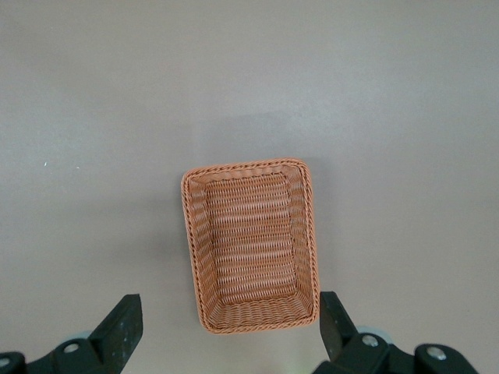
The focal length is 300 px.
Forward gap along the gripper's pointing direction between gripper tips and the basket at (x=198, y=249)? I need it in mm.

The basket at (x=198, y=249) is 423 mm ahead.

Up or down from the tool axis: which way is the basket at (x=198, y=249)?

Move down.

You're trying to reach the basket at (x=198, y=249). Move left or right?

I'm going with left.

